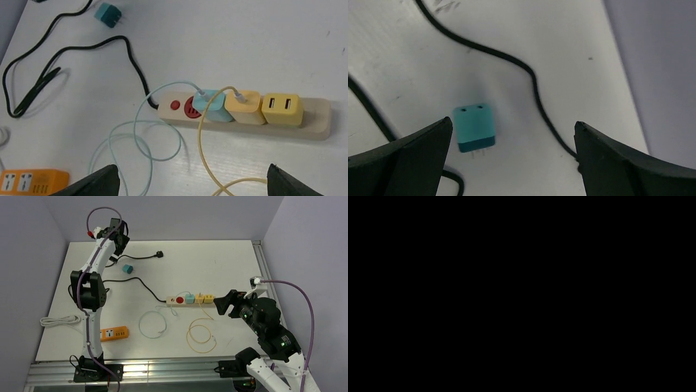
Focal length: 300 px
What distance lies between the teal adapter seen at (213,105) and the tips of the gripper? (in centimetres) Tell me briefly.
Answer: roughly 22.7cm
